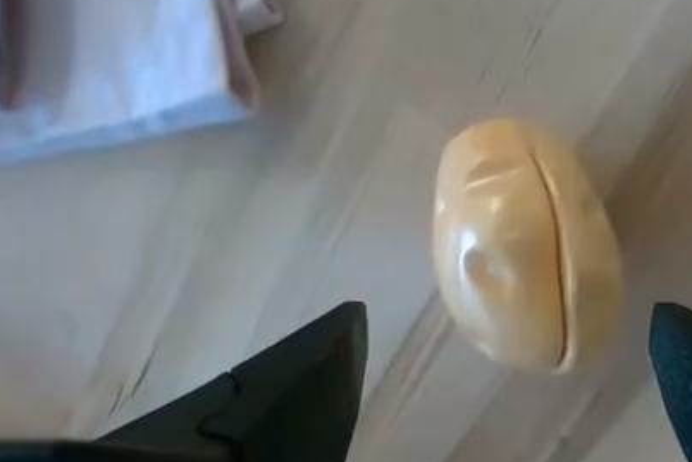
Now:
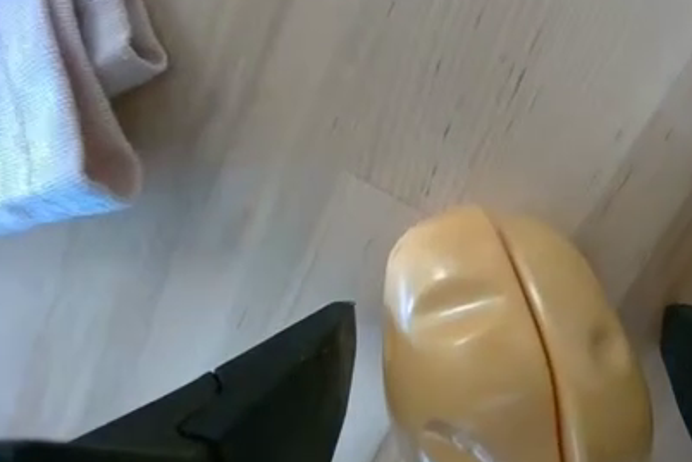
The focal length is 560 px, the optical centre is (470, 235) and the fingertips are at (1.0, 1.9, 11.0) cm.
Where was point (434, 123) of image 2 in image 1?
[473, 67]
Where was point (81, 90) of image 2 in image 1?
[227, 29]
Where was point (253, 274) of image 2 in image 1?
[329, 181]
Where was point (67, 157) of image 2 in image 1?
[215, 76]
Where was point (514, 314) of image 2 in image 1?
[530, 187]
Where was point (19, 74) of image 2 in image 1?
[182, 16]
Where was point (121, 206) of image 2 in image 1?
[245, 115]
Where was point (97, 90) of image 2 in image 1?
[236, 31]
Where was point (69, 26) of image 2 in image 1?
out of view
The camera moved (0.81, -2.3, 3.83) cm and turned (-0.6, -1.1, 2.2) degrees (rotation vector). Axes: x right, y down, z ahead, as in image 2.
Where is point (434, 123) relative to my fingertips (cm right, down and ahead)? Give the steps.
Same point in image 1: (473, 67)
Lens distortion: small
Without the rotation = (473, 67) rotated by (0.6, 1.1, -2.2) degrees = (477, 60)
Disparity in y = 60 − 123 = -63 px
Pixels from centre = 60 − 235 = -175 px
Depth = (focal length × move down − pixels from centre × move ahead) ÷ disparity = (560 × (-2.3) − (-175) × 3.83) ÷ (-63) = (-1288 − (-670.25)) ÷ (-63) = -617.75 ÷ (-63) = 9.8 cm
Right of the camera = (x − centre x) × depth ÷ focal length = (434 − 470) × 9.8 ÷ 560 = -0.6 cm
Down from the camera = (y − centre y) × depth ÷ focal length = (123 − 235) × 9.8 ÷ 560 = -2.0 cm
From the fingertips = (right, down, depth) − fingertips = (-0.6, -2.0, 9.8) − (1.0, 1.9, 11.0) = (-1.6, -3.9, -1.2) cm
Is that point where the fingertips would close? no
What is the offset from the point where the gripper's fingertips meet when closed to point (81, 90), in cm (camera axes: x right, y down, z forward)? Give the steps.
Same point in image 1: (227, 29)
Lens distortion: small
Without the rotation = (227, 29) rotated by (0.6, 1.1, -2.2) degrees = (231, 33)
Disparity in x = 231 − 81 = 150 px
Pixels from centre = 231 − 470 = -239 px
Depth = (focal length × move right − pixels from centre × move ahead) ÷ disparity = (560 × 0.81 − (-239) × 3.83) ÷ 150 = (453.6 − (-915.37)) ÷ 150 = 1368.97 ÷ 150 = 9.1 cm
Right of the camera = (x − centre x) × depth ÷ focal length = (81 − 470) × 9.1 ÷ 560 = -6.3 cm
Down from the camera = (y − centre y) × depth ÷ focal length = (90 − 235) × 9.1 ÷ 560 = -2.4 cm
From the fingertips = (right, down, depth) − fingertips = (-6.3, -2.4, 9.1) − (1.0, 1.9, 11.0) = (-7.3, -4.3, -1.9) cm
Is that point where the fingertips would close? no
